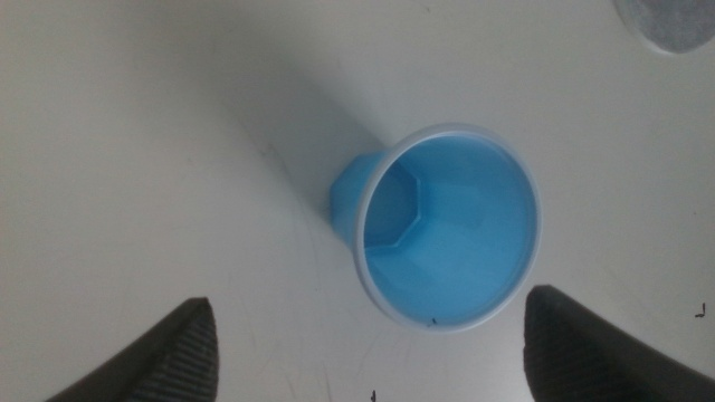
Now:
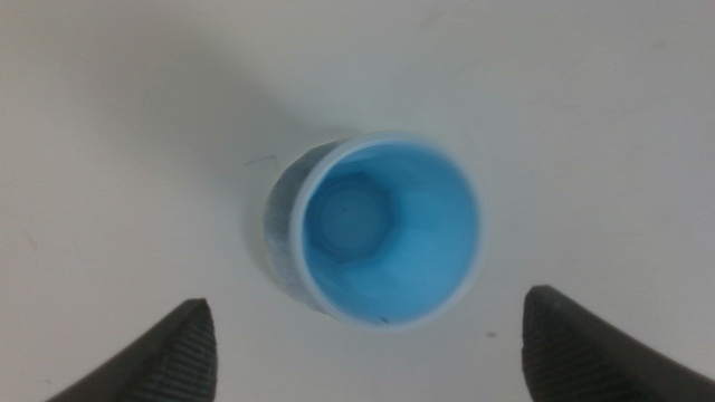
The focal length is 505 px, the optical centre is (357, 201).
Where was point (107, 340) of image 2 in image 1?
[467, 21]
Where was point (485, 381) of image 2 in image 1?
[704, 182]
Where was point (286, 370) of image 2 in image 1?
[580, 108]
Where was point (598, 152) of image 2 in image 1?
out of view
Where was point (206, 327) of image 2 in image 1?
on the gripper
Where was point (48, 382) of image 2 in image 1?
[416, 38]
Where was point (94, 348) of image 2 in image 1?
[456, 24]
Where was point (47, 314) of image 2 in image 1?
out of view
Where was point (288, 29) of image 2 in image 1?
out of view
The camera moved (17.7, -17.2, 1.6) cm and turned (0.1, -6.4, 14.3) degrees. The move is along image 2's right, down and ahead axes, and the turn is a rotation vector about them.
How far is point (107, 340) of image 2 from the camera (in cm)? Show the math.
Match in image 1: (467, 21)
Lens distortion: small
Without the rotation = (467, 21) rotated by (-0.1, 6.4, -14.3) degrees = (477, -12)
Disparity in x = 477 − 107 = 370 px
Pixels from centre = 477 − 357 = 120 px
Depth = (focal length × move right − pixels from centre × move ahead) ÷ disparity = (505 × 17.7 − 120 × 1.6) ÷ 370 = (8938.5 − 192) ÷ 370 = 8746.5 ÷ 370 = 23.6 cm
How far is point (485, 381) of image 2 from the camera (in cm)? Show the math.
Match in image 1: (704, 182)
Lens distortion: small
Without the rotation = (704, 182) rotated by (-0.1, 6.4, -14.3) degrees = (776, 81)
Disparity in y = 81 − 381 = -300 px
Pixels from centre = 81 − 201 = -120 px
Depth = (focal length × move down − pixels from centre × move ahead) ÷ disparity = (505 × (-17.2) − (-120) × 1.6) ÷ (-300) = (-8686 − (-192)) ÷ (-300) = -8494 ÷ (-300) = 28.3 cm
